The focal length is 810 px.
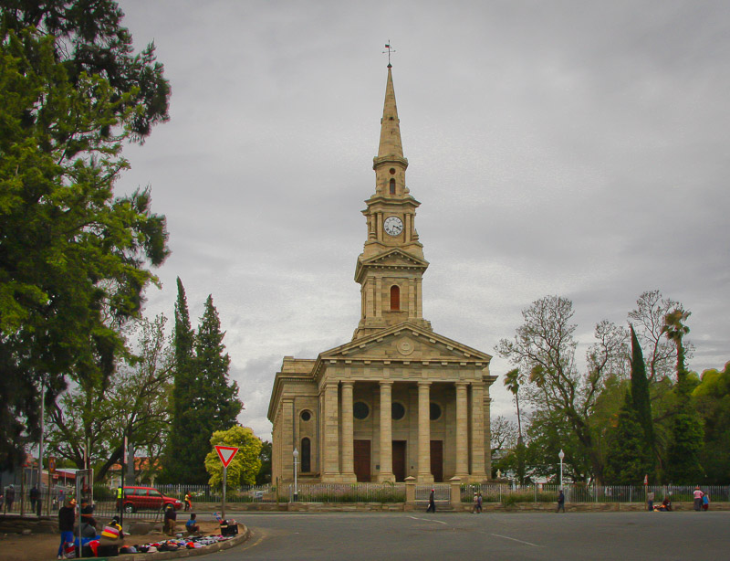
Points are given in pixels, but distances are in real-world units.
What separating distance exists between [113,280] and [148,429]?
3814 cm

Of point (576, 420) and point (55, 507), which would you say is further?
point (576, 420)

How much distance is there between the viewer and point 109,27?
84.4ft

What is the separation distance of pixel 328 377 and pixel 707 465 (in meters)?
29.0

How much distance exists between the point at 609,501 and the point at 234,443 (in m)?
26.8

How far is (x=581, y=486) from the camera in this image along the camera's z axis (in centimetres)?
4797

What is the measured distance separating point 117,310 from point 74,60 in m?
7.91

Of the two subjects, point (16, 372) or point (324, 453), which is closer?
point (16, 372)

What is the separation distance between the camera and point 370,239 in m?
63.3

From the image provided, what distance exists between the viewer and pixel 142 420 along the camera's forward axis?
59.1 metres

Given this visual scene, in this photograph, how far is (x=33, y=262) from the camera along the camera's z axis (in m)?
20.2

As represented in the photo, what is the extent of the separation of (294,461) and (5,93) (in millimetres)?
37407

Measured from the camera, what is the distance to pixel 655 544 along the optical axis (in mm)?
20859

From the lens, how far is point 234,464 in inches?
2298

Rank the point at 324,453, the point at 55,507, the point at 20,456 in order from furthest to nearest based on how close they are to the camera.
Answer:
the point at 324,453, the point at 55,507, the point at 20,456

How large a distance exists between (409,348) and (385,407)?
4362mm

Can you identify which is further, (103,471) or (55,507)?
(103,471)

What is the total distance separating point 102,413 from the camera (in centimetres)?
5478

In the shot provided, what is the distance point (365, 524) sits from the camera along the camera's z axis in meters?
29.6

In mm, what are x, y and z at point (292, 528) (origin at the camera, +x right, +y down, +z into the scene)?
(-2548, 8700, 28453)

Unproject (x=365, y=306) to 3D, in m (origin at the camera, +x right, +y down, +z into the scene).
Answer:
(0.04, 2.01, 62.47)

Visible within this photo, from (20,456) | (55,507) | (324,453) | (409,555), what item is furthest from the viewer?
(324,453)

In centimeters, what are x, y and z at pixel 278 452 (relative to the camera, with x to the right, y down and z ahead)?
(-745, 1486, 7000)
